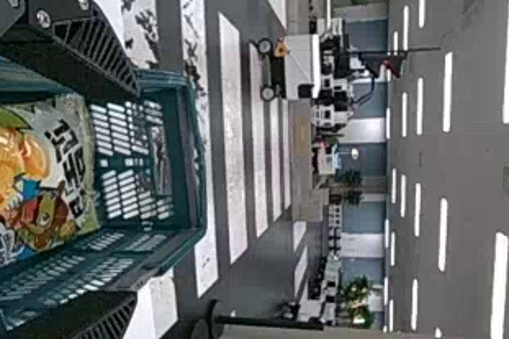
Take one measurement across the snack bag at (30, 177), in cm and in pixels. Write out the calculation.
Real size: about 14.7 cm
Endpoints: (25, 104), (37, 253)
Size in pixels = sqrt((37 - 25)^2 + (253 - 104)^2) = 149 px
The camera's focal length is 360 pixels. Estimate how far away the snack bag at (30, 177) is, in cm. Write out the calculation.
Distance from the camera = focal length * real size / size in pixels = 360 * 14.7 / 149 = 35.5 cm
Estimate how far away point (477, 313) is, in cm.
444.4
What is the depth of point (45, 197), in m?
0.342
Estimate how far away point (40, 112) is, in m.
0.359
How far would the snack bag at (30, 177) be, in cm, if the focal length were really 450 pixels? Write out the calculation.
Distance from the camera = focal length * real size / size in pixels = 450 * 14.7 / 149 = 44.4 cm
